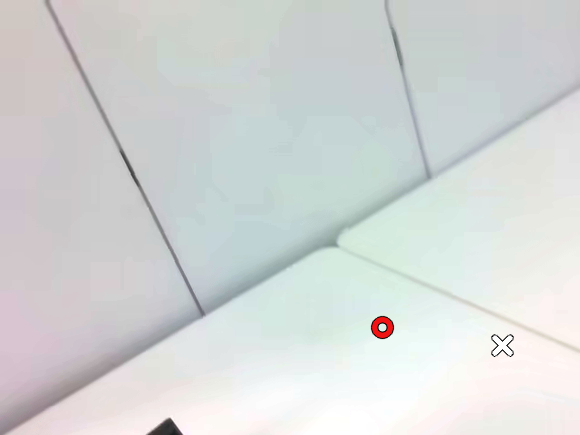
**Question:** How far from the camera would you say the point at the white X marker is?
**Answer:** approx. 464 mm

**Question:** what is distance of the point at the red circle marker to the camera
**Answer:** approx. 539 mm

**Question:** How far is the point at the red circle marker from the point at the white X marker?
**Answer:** approx. 115 mm

